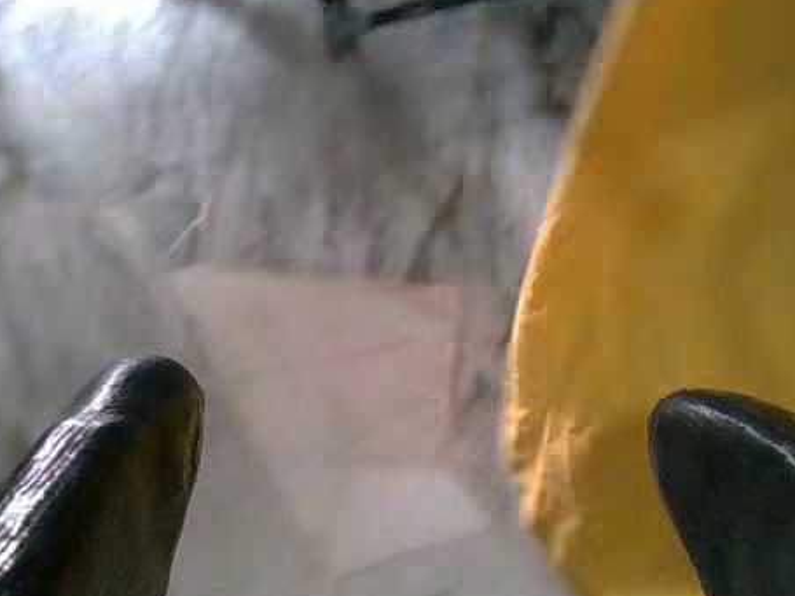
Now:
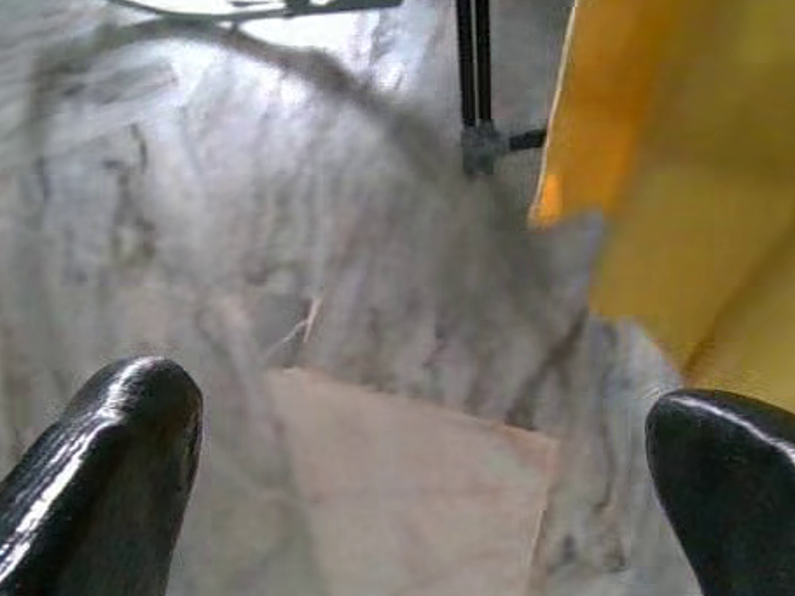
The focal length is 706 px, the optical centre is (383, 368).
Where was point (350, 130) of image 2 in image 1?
[209, 30]
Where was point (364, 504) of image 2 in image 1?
[285, 378]
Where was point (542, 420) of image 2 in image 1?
[439, 274]
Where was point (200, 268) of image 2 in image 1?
[79, 184]
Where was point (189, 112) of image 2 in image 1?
[38, 31]
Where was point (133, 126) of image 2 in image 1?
out of view
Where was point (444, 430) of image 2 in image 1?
[350, 298]
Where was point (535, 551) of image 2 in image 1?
[451, 391]
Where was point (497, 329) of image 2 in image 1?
[385, 199]
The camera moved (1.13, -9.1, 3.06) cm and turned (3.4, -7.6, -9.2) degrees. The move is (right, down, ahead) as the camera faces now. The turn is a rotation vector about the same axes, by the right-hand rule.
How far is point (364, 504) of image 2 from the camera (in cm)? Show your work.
Match in image 1: (285, 378)
Lens distortion: small
With the camera's turn undone = (285, 378) rotated by (-3.4, 7.6, 9.2) degrees = (375, 411)
Disparity in y = 411 - 504 = -93 px
Pixels from centre = 411 - 368 = 43 px
Depth = (focal length × move down - pixels from centre × move ahead) / disparity = (706 × (-9.1) - 43 × 3.06) / (-93) = (-6424.6 - 131.58) / (-93) = -6556.18 / (-93) = 70.5 cm
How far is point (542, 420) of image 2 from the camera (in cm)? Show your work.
Match in image 1: (439, 274)
Lens distortion: small
With the camera's turn undone = (439, 274) rotated by (-3.4, 7.6, 9.2) degrees = (545, 333)
Disparity in y = 333 - 420 = -87 px
Pixels from centre = 333 - 368 = -35 px
Depth = (focal length × move down - pixels from centre × move ahead) / disparity = (706 × (-9.1) - (-35) × 3.06) / (-87) = (-6424.6 - (-107.1)) / (-87) = -6317.5 / (-87) = 72.6 cm
